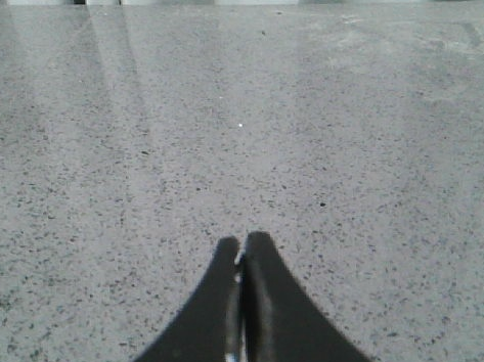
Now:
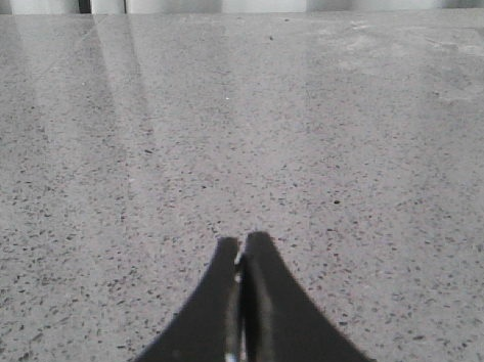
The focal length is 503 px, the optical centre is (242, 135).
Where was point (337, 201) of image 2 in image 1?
[322, 204]
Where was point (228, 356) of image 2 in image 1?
on the gripper
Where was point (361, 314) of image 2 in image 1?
[341, 313]
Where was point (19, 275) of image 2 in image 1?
[27, 276]
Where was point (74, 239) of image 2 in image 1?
[77, 241]
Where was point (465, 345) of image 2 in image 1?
[433, 341]
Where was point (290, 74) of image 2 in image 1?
[281, 71]
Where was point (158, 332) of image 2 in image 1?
[156, 331]
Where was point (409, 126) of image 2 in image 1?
[394, 127]
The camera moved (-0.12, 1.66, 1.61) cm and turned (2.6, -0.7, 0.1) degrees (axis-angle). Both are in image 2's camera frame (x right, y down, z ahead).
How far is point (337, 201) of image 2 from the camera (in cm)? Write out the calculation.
In image 1: (322, 204)
Lens distortion: small
With the camera's turn undone = (322, 204) rotated by (-2.6, 0.7, -0.1) degrees = (329, 227)
Parallax in y = 227 - 201 = 26 px
Pixels from centre = 227 - 135 = 92 px
Depth = (focal length × move down - pixels from centre × move ahead) / parallax = (503 × 1.66 - 92 × 1.61) / 26 = (834.98 - 148.12) / 26 = 686.86 / 26 = 26.4 cm
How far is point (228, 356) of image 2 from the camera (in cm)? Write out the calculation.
In image 1: it moves with the camera, so can't triangulate
Estimated depth ≈ 7.0 cm
